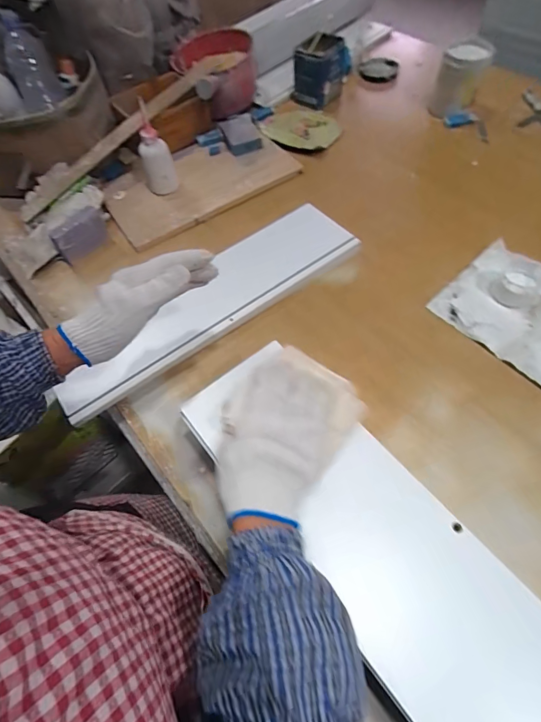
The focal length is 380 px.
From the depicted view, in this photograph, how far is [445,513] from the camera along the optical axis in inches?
14.30

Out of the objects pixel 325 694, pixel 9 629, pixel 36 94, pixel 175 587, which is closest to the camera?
pixel 9 629

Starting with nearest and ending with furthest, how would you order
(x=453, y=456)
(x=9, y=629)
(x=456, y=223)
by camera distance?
(x=9, y=629) → (x=453, y=456) → (x=456, y=223)

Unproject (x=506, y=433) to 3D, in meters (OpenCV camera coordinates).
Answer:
(0.315, 0.097, 0.508)

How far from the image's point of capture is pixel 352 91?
1.00 meters

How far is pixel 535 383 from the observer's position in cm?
53.7

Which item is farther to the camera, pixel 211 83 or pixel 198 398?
pixel 211 83

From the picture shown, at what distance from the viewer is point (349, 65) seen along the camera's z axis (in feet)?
3.23

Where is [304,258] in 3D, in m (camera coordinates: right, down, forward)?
(0.059, -0.179, 0.660)

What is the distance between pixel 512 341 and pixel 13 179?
1.03 m

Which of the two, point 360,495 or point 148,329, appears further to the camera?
point 148,329

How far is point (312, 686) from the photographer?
23.5cm

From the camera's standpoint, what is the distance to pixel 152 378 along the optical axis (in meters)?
0.58

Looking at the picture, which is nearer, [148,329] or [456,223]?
[148,329]

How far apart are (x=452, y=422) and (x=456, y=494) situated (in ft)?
0.32

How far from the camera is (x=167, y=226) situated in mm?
779

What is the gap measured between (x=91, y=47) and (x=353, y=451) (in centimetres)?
99.6

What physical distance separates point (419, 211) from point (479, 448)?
0.46 meters

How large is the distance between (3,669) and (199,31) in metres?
1.25

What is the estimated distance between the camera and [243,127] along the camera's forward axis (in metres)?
0.88

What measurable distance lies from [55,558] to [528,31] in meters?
1.71

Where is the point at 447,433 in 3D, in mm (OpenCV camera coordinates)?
(243, 99, 521)

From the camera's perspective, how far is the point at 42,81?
30.31 inches
